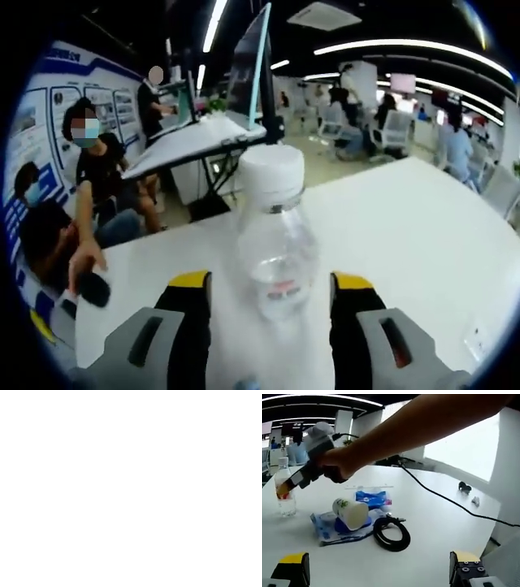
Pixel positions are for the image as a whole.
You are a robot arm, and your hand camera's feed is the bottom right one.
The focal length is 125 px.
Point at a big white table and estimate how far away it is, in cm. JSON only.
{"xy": [351, 580], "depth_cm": 19.3}
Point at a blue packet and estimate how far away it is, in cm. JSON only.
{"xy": [329, 528], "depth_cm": 30.2}
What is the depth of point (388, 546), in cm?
28.0
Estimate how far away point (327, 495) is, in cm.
48.5
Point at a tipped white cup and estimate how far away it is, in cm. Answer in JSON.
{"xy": [351, 513], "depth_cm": 28.9}
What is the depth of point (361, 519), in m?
0.313
